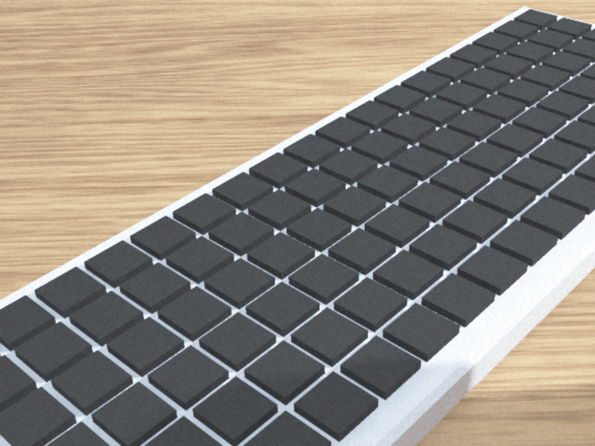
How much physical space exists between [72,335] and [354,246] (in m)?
0.094

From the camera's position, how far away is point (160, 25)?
1.604 ft

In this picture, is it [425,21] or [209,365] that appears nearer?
[209,365]

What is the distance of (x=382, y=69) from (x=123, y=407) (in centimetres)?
25.6

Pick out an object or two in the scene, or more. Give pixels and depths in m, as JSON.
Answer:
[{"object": "keyboard", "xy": [329, 268], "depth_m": 0.272}]

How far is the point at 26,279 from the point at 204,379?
0.100m

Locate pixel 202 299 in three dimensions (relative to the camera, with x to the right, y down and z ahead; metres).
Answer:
(-0.029, 0.024, 0.261)

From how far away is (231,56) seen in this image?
1.477 ft

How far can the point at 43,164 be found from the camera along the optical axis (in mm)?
365

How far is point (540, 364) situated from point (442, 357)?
0.036m

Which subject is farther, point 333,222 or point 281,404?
point 333,222

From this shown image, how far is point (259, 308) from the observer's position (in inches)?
10.12

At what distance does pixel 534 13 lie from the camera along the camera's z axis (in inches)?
17.25

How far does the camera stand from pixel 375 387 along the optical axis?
0.229m

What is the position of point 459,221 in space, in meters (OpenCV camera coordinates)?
(0.055, 0.000, 0.290)

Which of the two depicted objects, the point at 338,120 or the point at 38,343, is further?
the point at 338,120

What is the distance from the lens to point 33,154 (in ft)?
1.222

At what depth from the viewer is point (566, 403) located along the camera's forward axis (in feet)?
0.799
